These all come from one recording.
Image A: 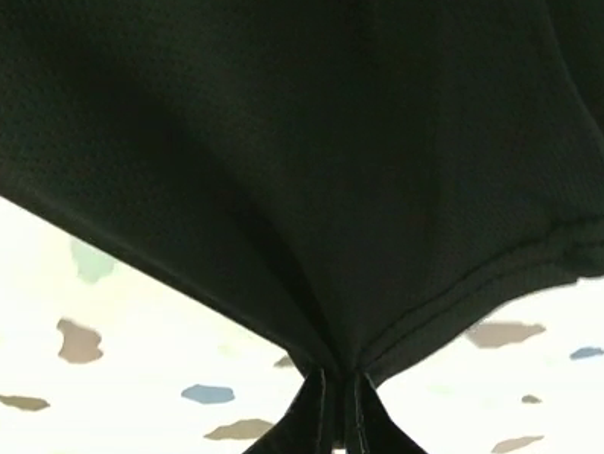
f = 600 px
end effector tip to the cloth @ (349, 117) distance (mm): 66
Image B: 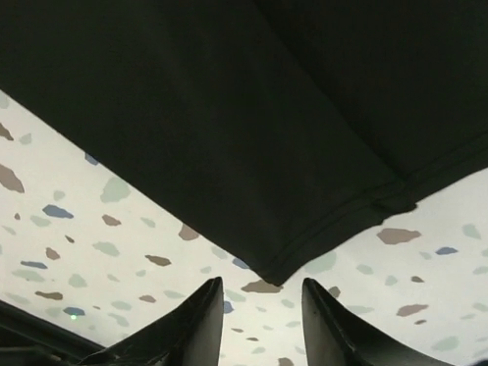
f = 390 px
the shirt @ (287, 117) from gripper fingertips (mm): 70
